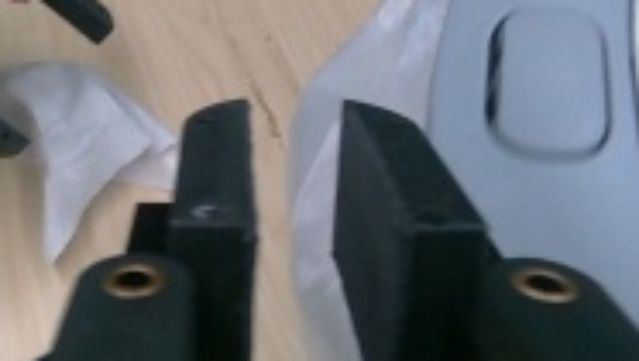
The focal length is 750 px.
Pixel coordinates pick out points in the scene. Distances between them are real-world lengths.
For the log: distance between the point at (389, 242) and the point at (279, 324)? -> 12 in.
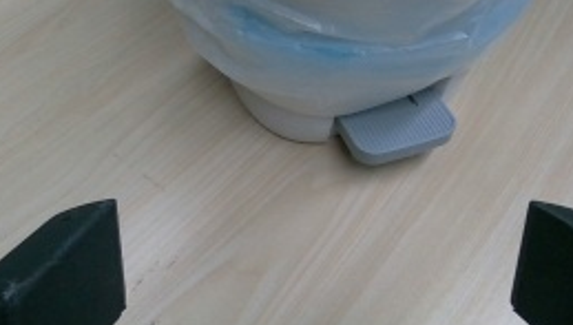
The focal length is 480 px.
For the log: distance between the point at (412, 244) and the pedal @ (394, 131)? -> 3 in.
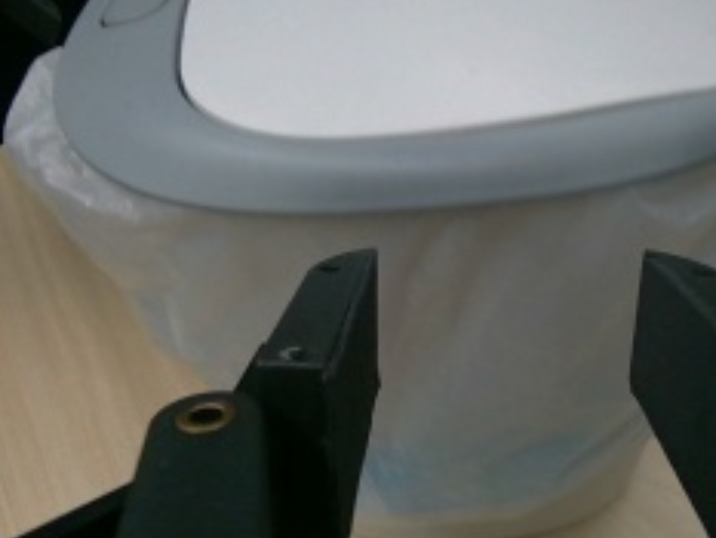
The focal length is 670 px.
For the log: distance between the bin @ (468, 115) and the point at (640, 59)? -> 2 in.
